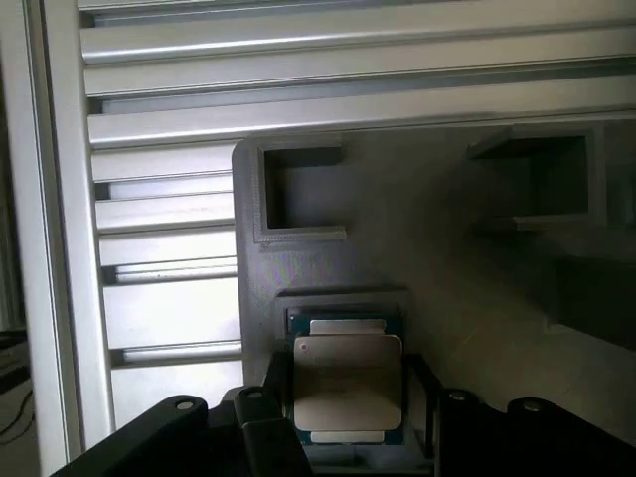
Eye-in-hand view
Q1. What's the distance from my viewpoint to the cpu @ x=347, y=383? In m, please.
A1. From where the picture was taken, the cpu @ x=347, y=383 is about 0.139 metres away.

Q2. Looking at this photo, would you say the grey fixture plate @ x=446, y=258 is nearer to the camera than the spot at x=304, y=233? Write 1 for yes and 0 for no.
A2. 0

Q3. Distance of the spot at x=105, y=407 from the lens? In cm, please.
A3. Measured from the camera, the spot at x=105, y=407 is 18.4 centimetres away.

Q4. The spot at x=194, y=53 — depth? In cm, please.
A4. The depth of the spot at x=194, y=53 is 18.1 centimetres.

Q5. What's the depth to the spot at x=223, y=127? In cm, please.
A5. Seen from the camera, the spot at x=223, y=127 lies at a depth of 18.1 centimetres.

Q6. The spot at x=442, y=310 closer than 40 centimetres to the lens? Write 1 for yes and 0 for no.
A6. 1

